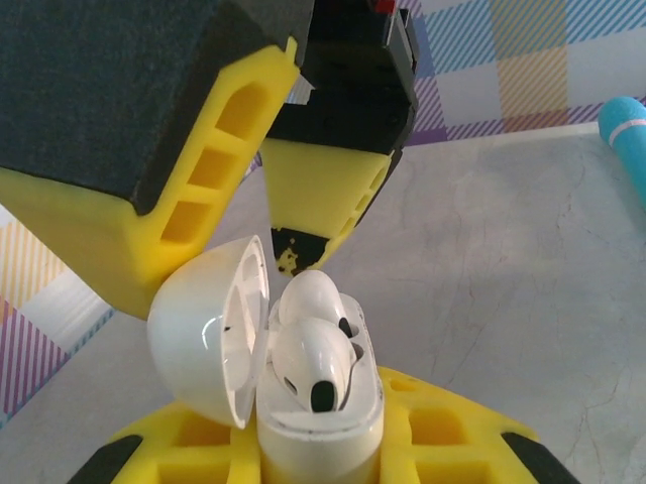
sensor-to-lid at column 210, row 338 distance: 5.5 cm.
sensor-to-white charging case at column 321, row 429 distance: 5.3 cm.
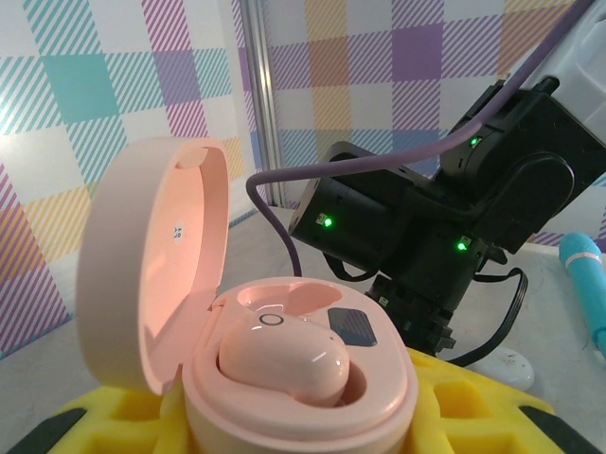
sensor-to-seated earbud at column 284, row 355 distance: 5.5 cm.
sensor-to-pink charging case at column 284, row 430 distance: 4.6 cm.
